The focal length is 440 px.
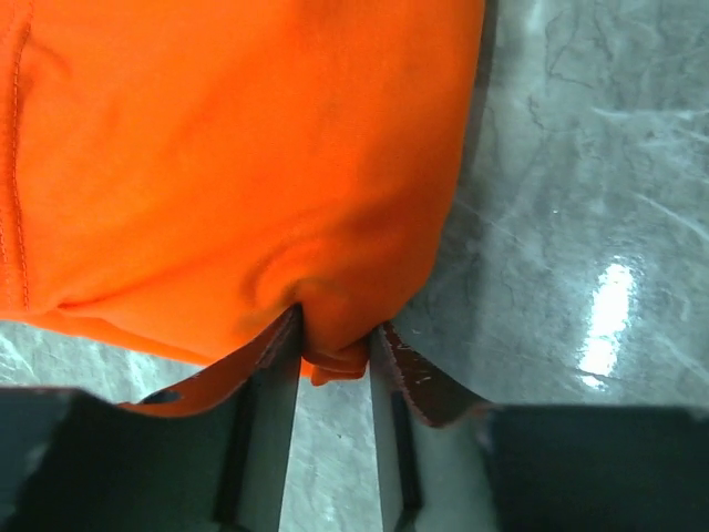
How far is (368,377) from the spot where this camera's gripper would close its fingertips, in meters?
0.03

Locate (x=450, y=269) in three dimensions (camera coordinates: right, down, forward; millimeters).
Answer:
(32, 0, 142)

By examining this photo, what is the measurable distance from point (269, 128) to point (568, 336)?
116mm

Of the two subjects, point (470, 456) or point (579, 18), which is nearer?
point (470, 456)

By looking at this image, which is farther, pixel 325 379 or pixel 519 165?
pixel 325 379

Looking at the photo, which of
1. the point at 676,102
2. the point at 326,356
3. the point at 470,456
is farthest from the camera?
the point at 326,356

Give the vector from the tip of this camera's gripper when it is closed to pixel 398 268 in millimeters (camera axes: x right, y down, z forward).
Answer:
(20, -18, -13)

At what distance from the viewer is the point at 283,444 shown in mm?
107

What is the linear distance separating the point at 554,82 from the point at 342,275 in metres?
0.08

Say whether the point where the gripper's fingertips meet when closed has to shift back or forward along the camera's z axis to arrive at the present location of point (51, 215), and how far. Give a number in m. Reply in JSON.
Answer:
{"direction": "forward", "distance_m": 0.025}

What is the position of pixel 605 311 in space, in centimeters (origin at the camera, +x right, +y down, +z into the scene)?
(7.6, 1.3, 12.9)

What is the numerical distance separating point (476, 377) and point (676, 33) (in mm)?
112

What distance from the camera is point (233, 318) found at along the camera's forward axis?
16.0 centimetres

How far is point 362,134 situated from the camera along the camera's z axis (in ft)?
0.42

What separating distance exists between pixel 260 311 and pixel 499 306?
8.2 centimetres

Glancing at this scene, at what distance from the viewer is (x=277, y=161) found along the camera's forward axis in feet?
0.47

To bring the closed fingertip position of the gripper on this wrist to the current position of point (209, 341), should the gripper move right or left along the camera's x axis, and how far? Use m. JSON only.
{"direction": "left", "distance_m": 0.049}

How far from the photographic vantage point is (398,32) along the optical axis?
12.1cm

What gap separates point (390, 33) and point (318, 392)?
0.410 feet

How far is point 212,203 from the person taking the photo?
0.15 m

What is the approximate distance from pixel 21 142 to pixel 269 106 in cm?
10.9

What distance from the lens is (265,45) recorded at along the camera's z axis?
134mm

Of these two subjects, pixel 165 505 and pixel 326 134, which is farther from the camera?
pixel 326 134

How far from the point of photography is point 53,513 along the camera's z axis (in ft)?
0.10

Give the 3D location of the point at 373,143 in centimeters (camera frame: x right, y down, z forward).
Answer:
(0.6, -3.7, 12.9)

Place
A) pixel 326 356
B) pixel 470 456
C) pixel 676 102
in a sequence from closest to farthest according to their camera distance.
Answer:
pixel 470 456 → pixel 676 102 → pixel 326 356

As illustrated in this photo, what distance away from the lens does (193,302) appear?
0.16 metres
